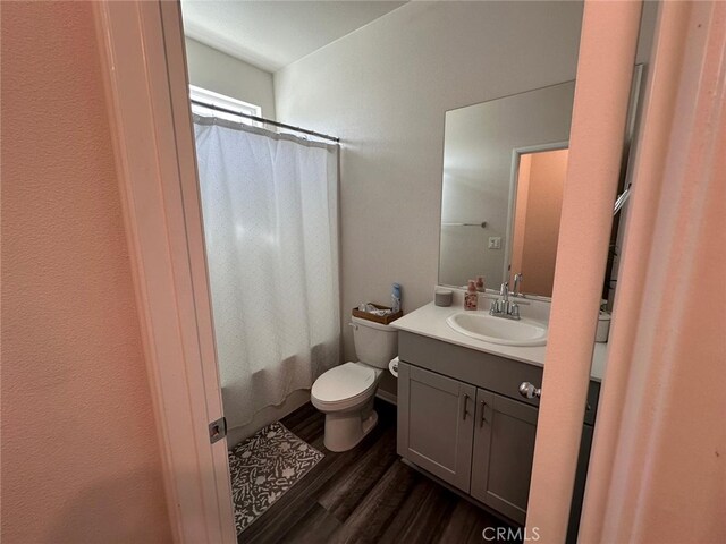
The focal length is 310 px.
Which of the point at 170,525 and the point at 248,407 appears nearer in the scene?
the point at 170,525

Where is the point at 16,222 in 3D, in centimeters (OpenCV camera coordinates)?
(-51, -7, 45)

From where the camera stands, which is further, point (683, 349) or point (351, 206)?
point (351, 206)

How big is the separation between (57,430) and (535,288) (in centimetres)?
177

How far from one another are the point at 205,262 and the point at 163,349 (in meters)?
0.18

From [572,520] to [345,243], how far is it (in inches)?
75.1

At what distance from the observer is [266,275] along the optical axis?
1945mm

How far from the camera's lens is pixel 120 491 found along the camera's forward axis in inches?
23.3

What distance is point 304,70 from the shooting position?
2250 mm

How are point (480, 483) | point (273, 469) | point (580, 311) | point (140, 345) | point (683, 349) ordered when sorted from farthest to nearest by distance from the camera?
point (273, 469) > point (480, 483) > point (140, 345) > point (580, 311) > point (683, 349)

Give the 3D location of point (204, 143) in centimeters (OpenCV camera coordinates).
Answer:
(-85, -69, 164)

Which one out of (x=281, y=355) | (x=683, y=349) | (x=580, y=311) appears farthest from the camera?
(x=281, y=355)

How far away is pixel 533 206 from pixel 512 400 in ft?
3.10

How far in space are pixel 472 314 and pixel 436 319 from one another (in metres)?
0.21

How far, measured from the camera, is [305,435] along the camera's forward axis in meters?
2.01

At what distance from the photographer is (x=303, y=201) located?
210 centimetres

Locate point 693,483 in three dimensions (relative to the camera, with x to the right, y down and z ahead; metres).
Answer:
(0.31, 0.20, 0.29)

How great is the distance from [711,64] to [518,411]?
1.27 meters

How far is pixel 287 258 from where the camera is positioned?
6.75 feet

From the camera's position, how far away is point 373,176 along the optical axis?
210cm

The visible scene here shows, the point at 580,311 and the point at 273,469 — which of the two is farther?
the point at 273,469

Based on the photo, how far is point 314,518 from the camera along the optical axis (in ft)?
4.73

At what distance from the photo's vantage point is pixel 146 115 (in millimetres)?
504
